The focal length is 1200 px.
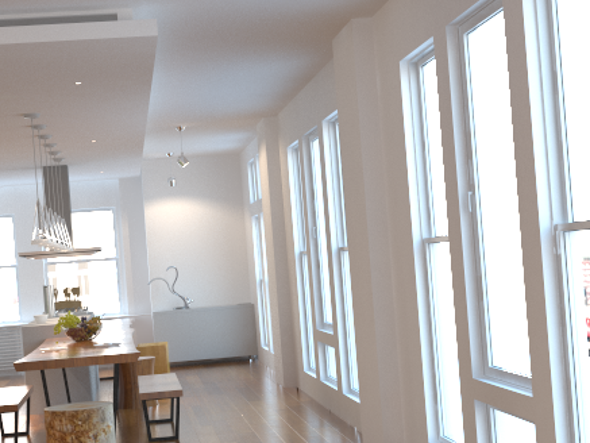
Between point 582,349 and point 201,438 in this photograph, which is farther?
point 201,438

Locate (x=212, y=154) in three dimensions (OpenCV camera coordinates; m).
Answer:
(-1.08, -0.87, 15.64)

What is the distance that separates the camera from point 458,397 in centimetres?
626

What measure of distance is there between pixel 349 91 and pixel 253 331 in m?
8.20

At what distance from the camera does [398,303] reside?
714cm

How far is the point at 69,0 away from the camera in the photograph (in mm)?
6210

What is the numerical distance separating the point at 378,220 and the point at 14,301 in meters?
9.79

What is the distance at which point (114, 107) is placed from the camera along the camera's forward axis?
905 centimetres

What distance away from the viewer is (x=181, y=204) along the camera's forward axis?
15.7 meters

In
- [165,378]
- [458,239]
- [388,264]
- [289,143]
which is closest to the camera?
[458,239]

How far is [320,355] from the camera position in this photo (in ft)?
34.0

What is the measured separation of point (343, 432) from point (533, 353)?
3988 millimetres

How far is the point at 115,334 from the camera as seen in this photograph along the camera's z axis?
1104cm

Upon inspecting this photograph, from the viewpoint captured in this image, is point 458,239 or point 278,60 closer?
point 458,239

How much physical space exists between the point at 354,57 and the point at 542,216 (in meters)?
2.90

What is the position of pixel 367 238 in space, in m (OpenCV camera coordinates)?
(0.44, 0.10, 7.29)

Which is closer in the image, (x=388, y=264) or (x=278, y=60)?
(x=388, y=264)

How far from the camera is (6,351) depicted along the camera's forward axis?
15.9 m

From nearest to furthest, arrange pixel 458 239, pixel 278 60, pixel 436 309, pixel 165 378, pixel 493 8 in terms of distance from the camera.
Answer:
pixel 493 8 → pixel 458 239 → pixel 436 309 → pixel 278 60 → pixel 165 378

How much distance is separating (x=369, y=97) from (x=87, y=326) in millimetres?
3966

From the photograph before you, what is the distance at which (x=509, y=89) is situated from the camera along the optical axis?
4.89 meters

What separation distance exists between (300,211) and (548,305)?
6810mm

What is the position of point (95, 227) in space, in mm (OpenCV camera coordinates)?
(-2724, 84, 16242)
